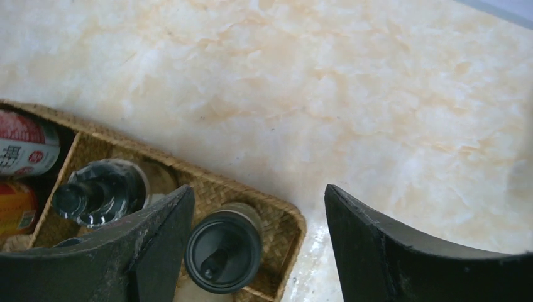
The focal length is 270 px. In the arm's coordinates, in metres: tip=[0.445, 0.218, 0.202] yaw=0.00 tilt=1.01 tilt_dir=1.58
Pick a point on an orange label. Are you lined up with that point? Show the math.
Orange label: at (17, 196)
Where the gripper would land if lowered straight down: (263, 190)
Error right in the image ~ -0.241 m
Error up in the image ~ -0.008 m
Image right, in the arm's axes = (cos(yaw), sin(yaw)) = (cos(0.00), sin(0.00)) = (1.000, 0.000)
Image up, in the arm's axes = (-sin(yaw), cos(yaw)) = (0.000, 1.000)
Move = error right * image right + error up * image up = -0.241 * (1.000, 0.000) + (-0.008) * (0.000, 1.000) = (-0.241, -0.008) m
Target = tip + move = (0.445, 0.218) + (-0.241, -0.008) = (0.204, 0.210) m
Distance to move = sqrt((-0.241)**2 + (-0.008)**2) = 0.241 m
Lined up (within 0.02 m)? 0.241 >= 0.02, so no
